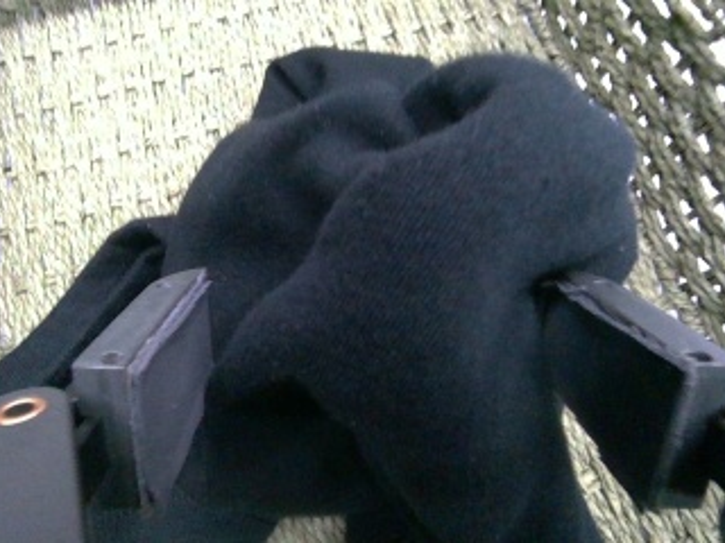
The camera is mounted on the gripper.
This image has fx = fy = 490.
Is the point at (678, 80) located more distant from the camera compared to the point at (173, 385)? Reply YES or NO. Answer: YES
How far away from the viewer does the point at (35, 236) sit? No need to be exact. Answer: roughly 0.18 metres
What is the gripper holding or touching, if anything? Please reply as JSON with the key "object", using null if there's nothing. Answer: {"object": "dark cloth"}
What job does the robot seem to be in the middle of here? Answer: Handling a piece of fabric
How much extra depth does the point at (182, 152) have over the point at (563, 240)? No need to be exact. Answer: roughly 0.11 metres
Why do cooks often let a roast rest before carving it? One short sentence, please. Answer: Resting helps the meat keep more of its juices when it's cut.
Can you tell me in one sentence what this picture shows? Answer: A crumpled dark cloth lies between the two jaws of a gripper, over a pale woven surface.
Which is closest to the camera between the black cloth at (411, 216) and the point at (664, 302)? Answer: the black cloth at (411, 216)
